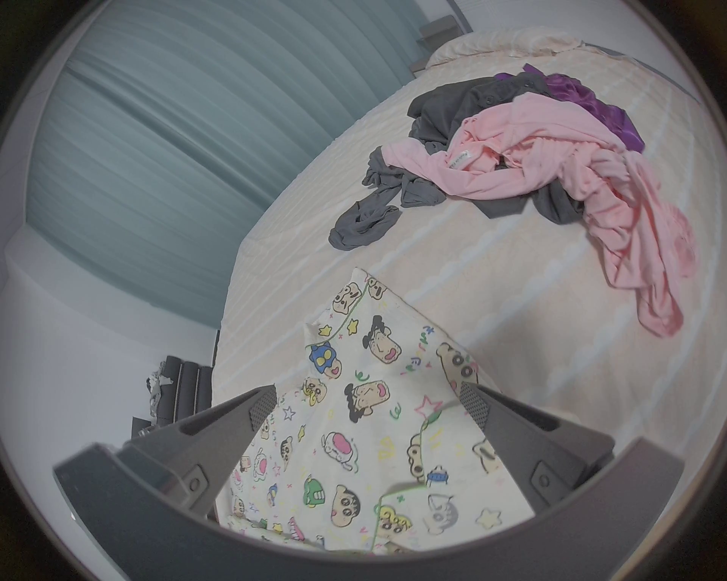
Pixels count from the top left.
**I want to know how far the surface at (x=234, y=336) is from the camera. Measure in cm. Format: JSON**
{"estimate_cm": 54}

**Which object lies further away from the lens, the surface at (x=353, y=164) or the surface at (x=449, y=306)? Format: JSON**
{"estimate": "surface at (x=353, y=164)"}

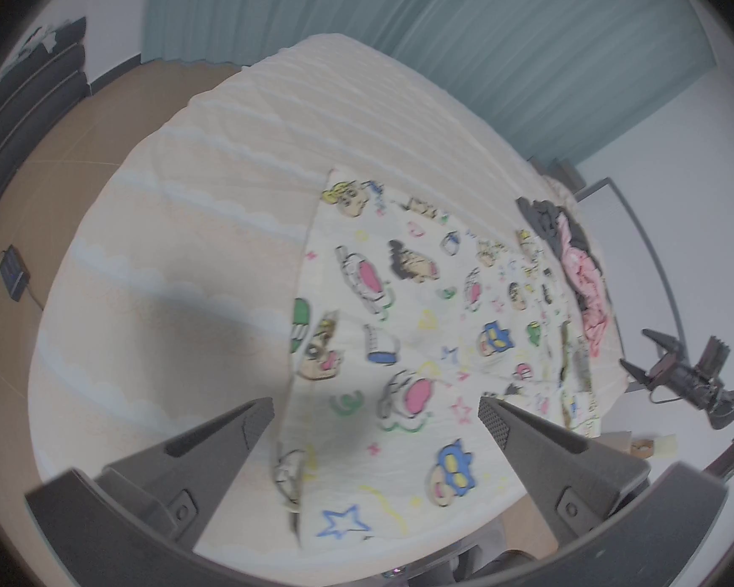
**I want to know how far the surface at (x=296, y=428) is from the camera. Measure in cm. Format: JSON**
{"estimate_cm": 11}

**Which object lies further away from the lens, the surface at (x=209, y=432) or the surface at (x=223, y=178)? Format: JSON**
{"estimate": "surface at (x=223, y=178)"}

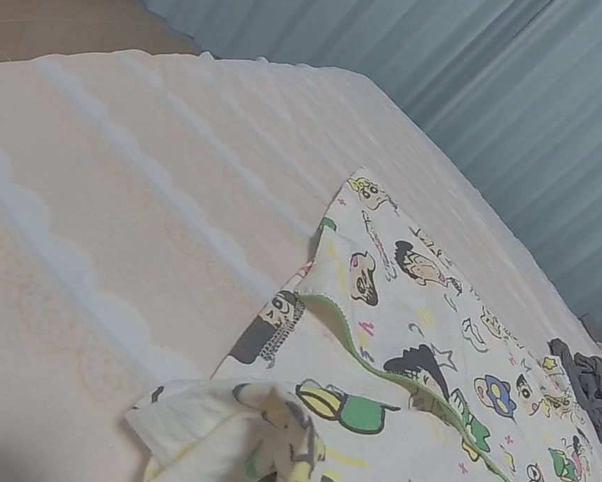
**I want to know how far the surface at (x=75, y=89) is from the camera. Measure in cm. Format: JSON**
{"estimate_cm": 19}

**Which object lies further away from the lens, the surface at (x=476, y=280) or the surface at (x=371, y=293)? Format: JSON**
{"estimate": "surface at (x=476, y=280)"}

